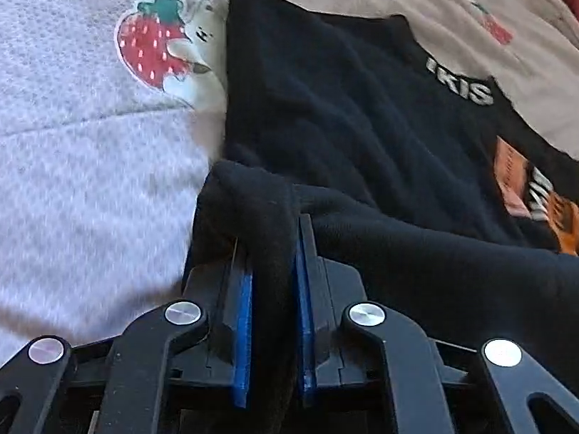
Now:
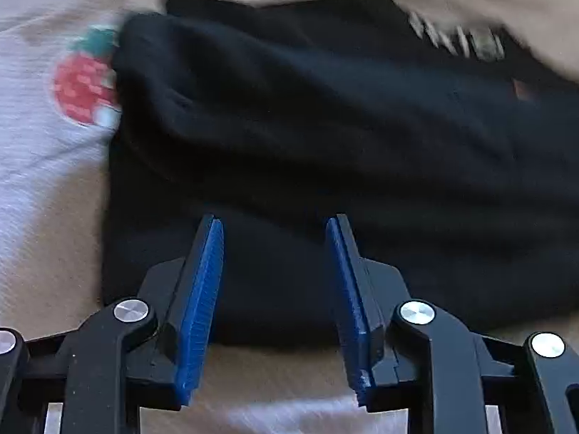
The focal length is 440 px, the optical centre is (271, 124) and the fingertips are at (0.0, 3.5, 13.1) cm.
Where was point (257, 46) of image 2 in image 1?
[310, 52]
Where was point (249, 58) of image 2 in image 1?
[303, 62]
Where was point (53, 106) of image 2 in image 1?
[121, 62]
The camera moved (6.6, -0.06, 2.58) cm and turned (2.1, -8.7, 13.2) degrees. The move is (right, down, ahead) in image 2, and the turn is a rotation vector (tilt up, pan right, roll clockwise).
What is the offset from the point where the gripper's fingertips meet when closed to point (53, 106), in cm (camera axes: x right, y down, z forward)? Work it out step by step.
Same point in image 1: (121, 62)
Lens distortion: too large to triangulate
Depth ≈ 21.8 cm
Right of the camera ≈ -11.8 cm
Down from the camera ≈ -1.0 cm
From the fingertips = (right, down, depth) − fingertips = (-11.8, -1.0, 21.8) − (0.0, 3.5, 13.1) = (-11.8, -4.5, 8.7) cm
If I closed now, would that point be between the fingertips? no
